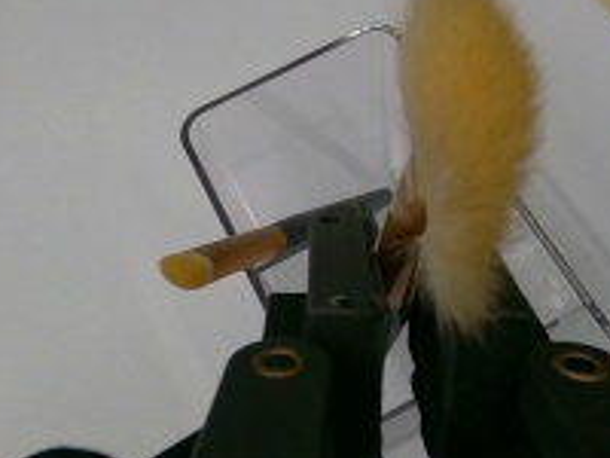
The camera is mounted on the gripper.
### If I'm looking through this camera, how far away is pixel (74, 65)? [mm] Answer in JSON.
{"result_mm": 299}

### Give me the depth of pixel (529, 425). [mm] Answer in JSON.
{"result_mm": 71}

### dist pixel (529, 425) to pixel (584, 364)? [mm] Answer in JSON.
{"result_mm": 10}

